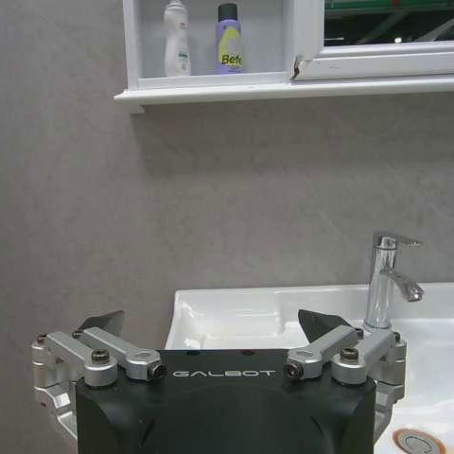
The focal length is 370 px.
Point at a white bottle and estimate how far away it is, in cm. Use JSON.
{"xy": [177, 61], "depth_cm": 63.2}
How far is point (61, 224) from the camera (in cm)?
77.9
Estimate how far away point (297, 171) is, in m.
0.738
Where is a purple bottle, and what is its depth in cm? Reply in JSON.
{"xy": [230, 52], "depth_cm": 63.5}
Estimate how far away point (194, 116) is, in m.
0.728
